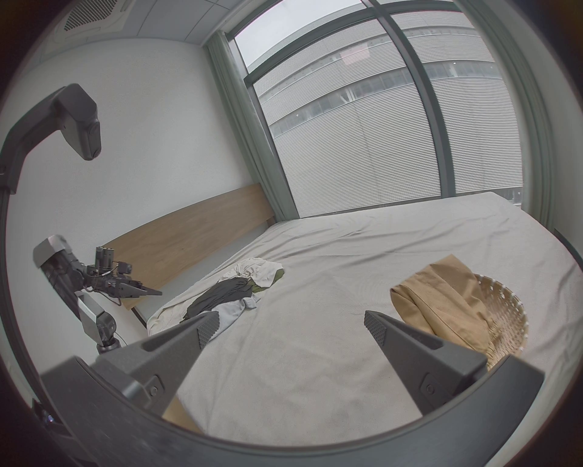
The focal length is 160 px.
How much more distant than the point at 358,157 is the point at 228,189? A rough figure will do. Don't use digits.
twenty-two centimetres

Report the depth value at the point at 271,194. A rough figure will do. Don't use digits.
one hundred fifty-seven centimetres

Identify whichever of the point at 267,230 and the point at 341,346 lies farther from the camera.
the point at 267,230

Find which of the point at 270,329 and the point at 307,95 lies farther from the camera.
the point at 307,95

Give the 3D distance separating the point at 267,230 and the point at 307,95. A rough figure will do. Don't use digits.
one hundred thirty-two centimetres

I'd like to know the distance between the point at 341,346 and the point at 271,194. A rough figure will do. Don't use digits.
one hundred forty-six centimetres

The point at 270,329 to the point at 358,157, how far? A rough figure will do. Don't use digits.
one hundred thirty-three centimetres

